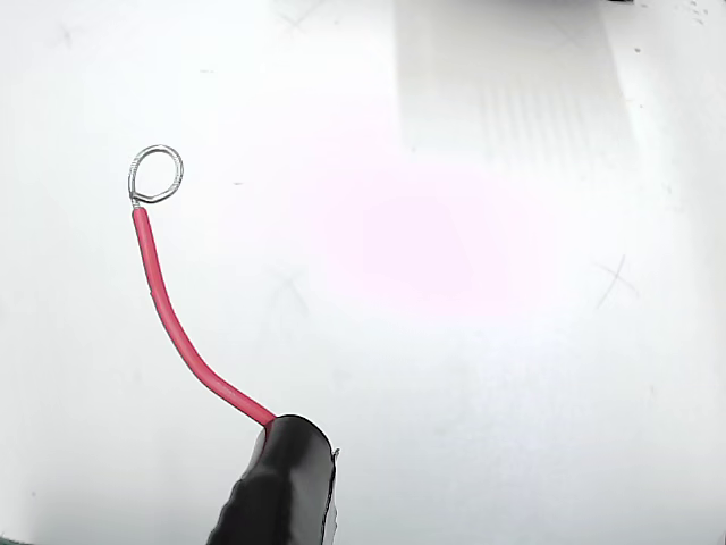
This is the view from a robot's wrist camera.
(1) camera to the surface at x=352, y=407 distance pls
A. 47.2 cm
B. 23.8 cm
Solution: B. 23.8 cm
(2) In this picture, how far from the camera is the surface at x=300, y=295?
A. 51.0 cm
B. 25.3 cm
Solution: B. 25.3 cm
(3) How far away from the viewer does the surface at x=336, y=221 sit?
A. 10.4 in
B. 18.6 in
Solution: A. 10.4 in
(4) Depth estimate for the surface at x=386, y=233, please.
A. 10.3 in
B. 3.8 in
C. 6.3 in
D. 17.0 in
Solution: A. 10.3 in
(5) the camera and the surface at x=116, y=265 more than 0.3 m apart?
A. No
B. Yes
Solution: A. No
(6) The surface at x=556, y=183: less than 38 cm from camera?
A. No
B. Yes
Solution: B. Yes
